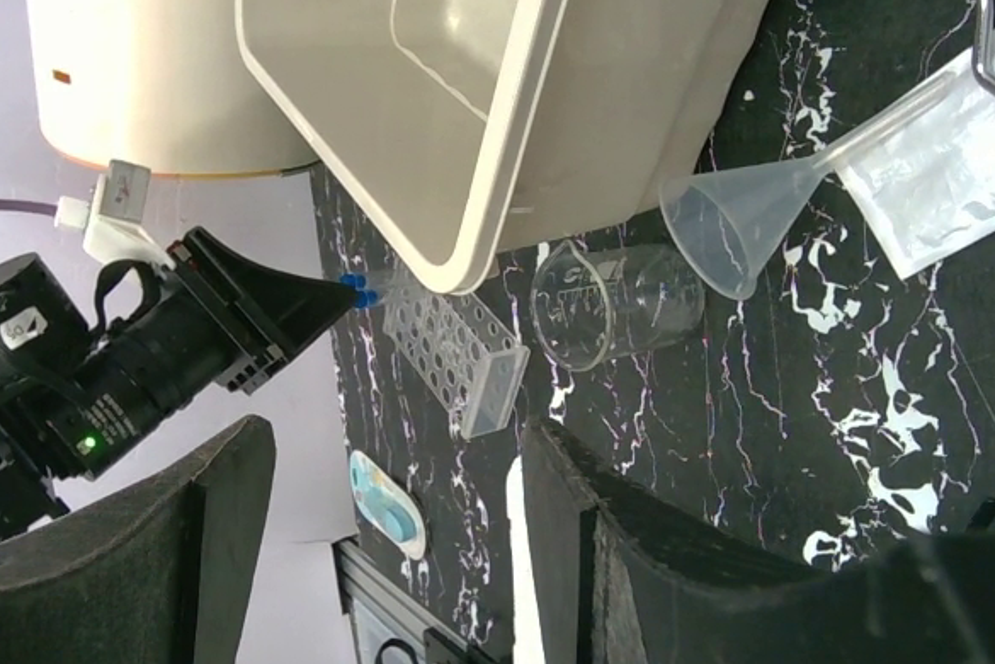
Input: If this photo were printed on clear film and viewed from the front, would the white packet at <943, 183> be on the right or left of the funnel at <728, 208>?
Output: Right
Input: Does the white packet at <943, 183> fall inside the right half of the frame?
Output: Yes
